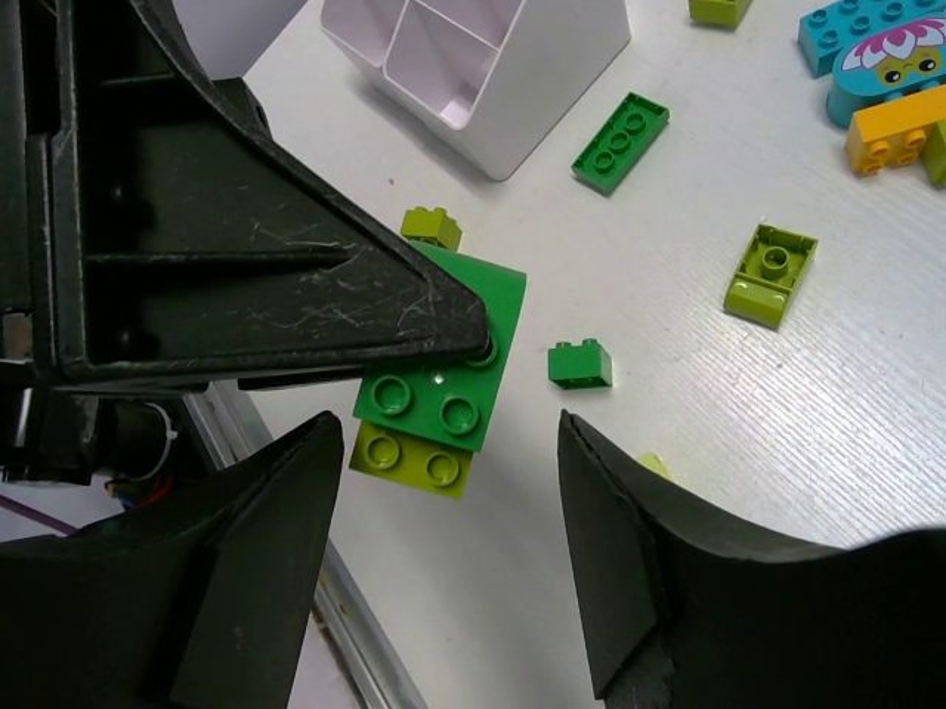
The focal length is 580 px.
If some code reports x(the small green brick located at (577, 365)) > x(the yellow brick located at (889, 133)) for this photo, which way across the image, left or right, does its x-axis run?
Left
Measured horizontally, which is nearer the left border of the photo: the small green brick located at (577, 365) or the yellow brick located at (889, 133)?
The small green brick
